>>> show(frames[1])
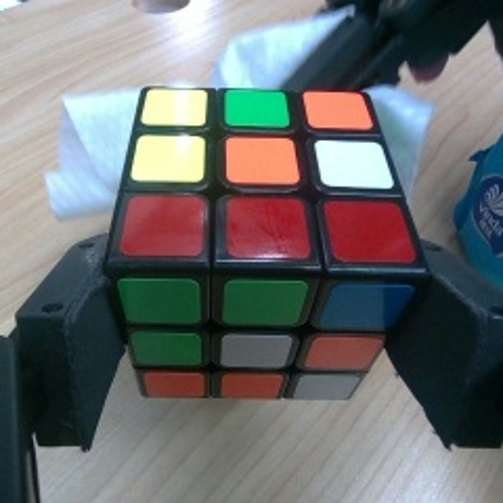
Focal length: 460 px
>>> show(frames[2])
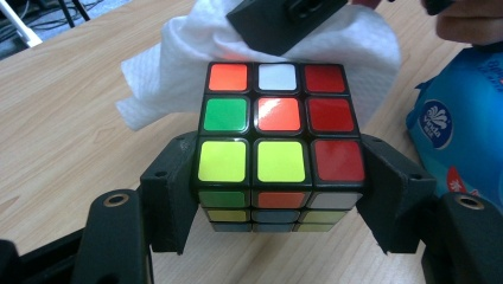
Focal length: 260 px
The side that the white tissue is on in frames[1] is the left.
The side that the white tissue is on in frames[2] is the right.
